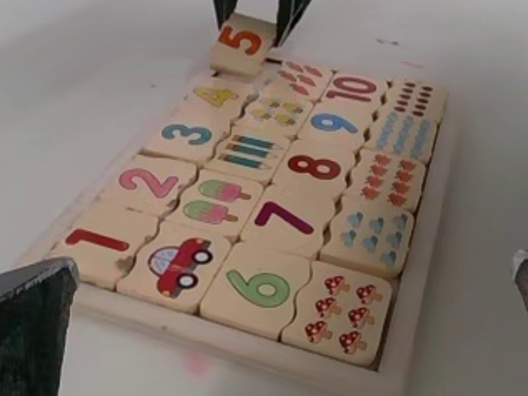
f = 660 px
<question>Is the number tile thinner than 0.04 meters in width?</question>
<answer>Yes.</answer>
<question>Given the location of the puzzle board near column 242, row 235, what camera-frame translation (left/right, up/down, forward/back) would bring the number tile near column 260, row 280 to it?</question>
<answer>Left by 0.006 meters, up by 0.014 meters and forward by 0.017 meters.</answer>
